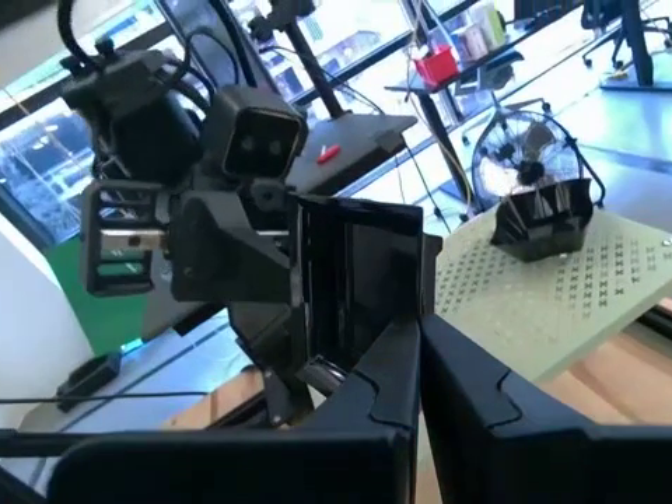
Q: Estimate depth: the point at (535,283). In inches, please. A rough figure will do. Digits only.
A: 15
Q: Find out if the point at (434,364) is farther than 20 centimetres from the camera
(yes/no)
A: no
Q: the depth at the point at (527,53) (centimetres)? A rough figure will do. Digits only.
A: 331
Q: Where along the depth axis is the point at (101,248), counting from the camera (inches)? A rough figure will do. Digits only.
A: 9
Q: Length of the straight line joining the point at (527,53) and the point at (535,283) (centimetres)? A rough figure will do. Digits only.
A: 356
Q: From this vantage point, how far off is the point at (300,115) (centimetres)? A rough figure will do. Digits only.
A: 28
